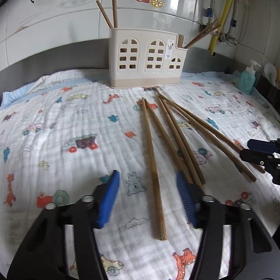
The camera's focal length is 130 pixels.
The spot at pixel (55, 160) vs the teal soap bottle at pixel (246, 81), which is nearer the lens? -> spot at pixel (55, 160)
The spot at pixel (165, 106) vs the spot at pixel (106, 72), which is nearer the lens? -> spot at pixel (165, 106)
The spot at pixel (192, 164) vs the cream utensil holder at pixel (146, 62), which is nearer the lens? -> spot at pixel (192, 164)
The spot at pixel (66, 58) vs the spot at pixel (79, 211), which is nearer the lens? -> spot at pixel (79, 211)
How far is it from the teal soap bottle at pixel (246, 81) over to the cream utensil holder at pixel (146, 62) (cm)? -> 44.9
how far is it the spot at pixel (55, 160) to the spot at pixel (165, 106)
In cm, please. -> 20.5
